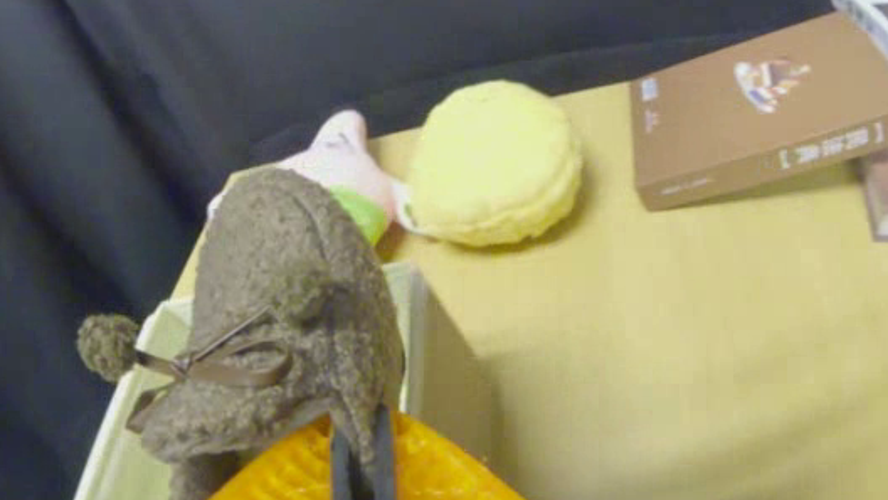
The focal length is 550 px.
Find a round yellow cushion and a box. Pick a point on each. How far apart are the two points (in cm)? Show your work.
Round yellow cushion: at (495, 170), depth: about 43.9 cm
Box: at (121, 499), depth: about 24.1 cm
Offset across the image: about 32.3 cm
Depth offset = 43.9 - 24.1 = 19.8 cm
Distance = sqrt(offset across the image^2 + depth offset^2) = sqrt(32.3^2 + 19.8^2) = 37.9 cm
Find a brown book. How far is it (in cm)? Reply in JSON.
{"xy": [786, 103], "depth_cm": 36.8}
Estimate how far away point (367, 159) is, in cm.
55.7
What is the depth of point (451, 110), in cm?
51.0
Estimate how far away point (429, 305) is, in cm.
27.4
